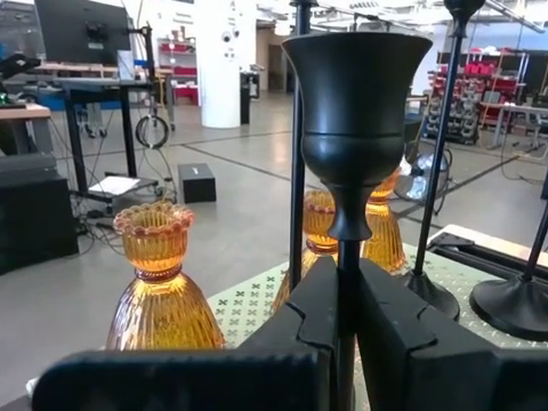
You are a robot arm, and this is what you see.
| less depth (the black candle stick holder at <353, 104> vs point <528, 43>) | The black candle stick holder at <353, 104>. |
| depth at point <515, 333> | 239 millimetres. |
| point <388, 215> depth (from camera) | 332 millimetres. |
| depth to point <329, 70> | 76 millimetres. |
| point <199, 309> distance to camera | 213 millimetres. |
| point <107, 134> range from camera | 4792 millimetres. |
| Euclidean the black candle stick holder at <353, 104>–point <184, 168> | 3571 millimetres. |
